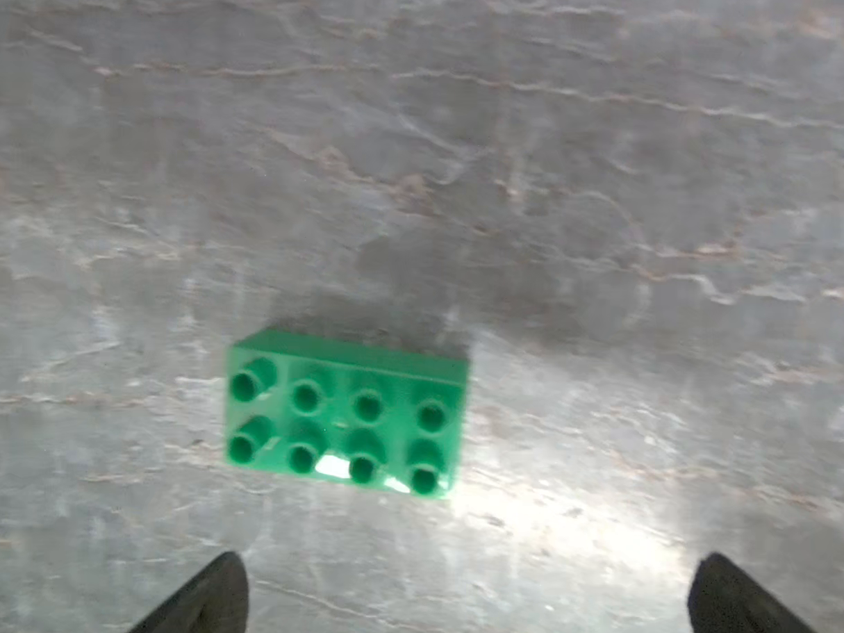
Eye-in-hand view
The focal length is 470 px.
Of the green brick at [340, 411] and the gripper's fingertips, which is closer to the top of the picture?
the green brick at [340, 411]

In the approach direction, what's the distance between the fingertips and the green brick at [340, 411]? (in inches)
1.3 inches

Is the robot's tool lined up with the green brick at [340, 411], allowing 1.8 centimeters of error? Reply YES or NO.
NO

